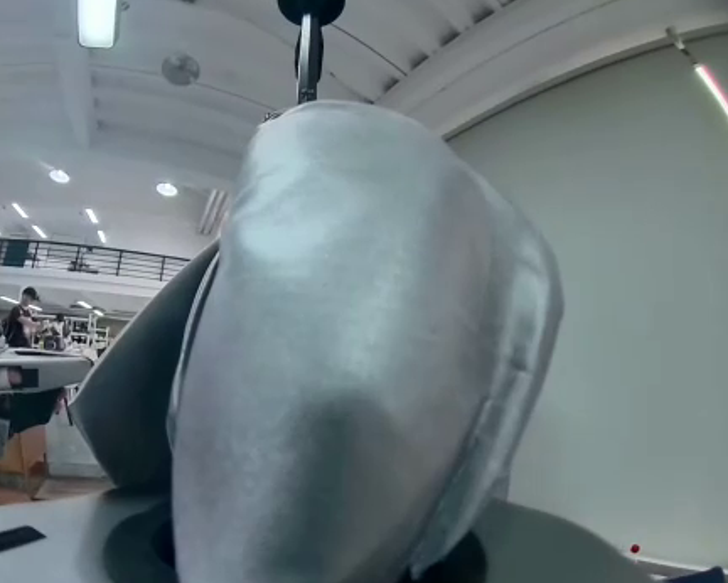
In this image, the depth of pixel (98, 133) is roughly 1.23m.
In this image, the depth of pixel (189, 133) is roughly 1.65m.
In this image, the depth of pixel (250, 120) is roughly 1.70m.
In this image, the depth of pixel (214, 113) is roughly 1.56m.
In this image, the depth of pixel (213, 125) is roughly 1.65m.
